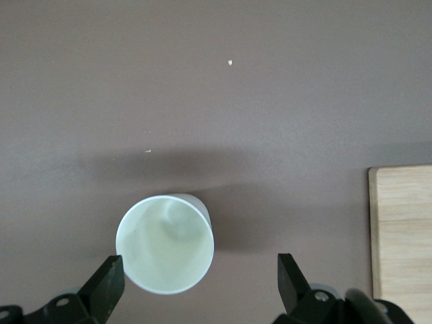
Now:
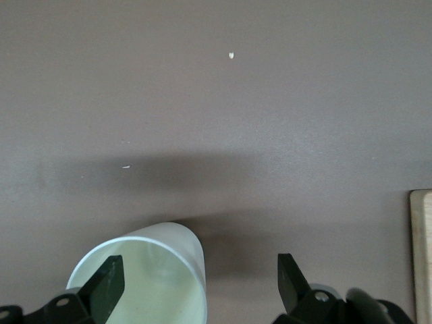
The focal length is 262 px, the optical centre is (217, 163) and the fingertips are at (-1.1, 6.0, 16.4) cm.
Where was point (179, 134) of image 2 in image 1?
[189, 125]
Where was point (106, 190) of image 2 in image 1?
[132, 170]
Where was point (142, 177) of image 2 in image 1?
[160, 160]
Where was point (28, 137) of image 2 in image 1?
[70, 128]
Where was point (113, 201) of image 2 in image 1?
[138, 178]
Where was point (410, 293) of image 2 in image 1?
[367, 246]
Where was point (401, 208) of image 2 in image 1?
[362, 181]
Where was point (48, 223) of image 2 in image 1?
[88, 195]
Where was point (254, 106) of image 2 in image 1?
[248, 102]
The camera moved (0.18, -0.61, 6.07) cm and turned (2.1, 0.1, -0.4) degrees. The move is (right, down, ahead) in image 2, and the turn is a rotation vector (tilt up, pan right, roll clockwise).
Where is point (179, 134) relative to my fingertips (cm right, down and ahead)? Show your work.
In image 1: (189, 125)
Lens distortion: small
With the camera's turn undone = (189, 125) rotated by (-2.1, -0.1, 0.4) degrees = (189, 135)
Parallax in x = 189 - 179 = 10 px
Pixels from centre = 189 - 217 = -28 px
Depth = (focal length * move right - pixels from centre * move ahead) / parallax = (262 * 0.18 - (-28) * 6.07) / 10 = (47.16 - (-169.96)) / 10 = 217.12 / 10 = 21.7 cm
Right of the camera = (x - centre x) * depth / focal length = (179 - 217) * 21.7 / 262 = -3.1 cm
Down from the camera = (y - centre y) * depth / focal length = (134 - 163) * 21.7 / 262 = -2.4 cm
From the fingertips = (right, down, depth) - fingertips = (-3.1, -2.4, 21.7) - (-1.1, 6.0, 16.4) = (-2.0, -8.4, 5.3) cm
Would the fingertips close on that exact spot? no
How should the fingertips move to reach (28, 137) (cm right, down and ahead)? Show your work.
In image 1: (70, 128)
Lens distortion: small
With the camera's turn undone = (70, 128) rotated by (-2.1, -0.1, 0.4) degrees = (70, 137)
Parallax in x = 70 - 28 = 42 px
Pixels from centre = 70 - 217 = -147 px
Depth = (focal length * move right - pixels from centre * move ahead) / parallax = (262 * 0.18 - (-147) * 6.07) / 42 = (47.16 - (-892.29)) / 42 = 939.45 / 42 = 22.4 cm
Right of the camera ~ -16.4 cm
Down from the camera ~ -2.2 cm
From the fingertips = (right, down, depth) - fingertips = (-16.4, -2.2, 22.4) - (-1.1, 6.0, 16.4) = (-15.3, -8.2, 6.0) cm
Would the fingertips close on that exact spot? no
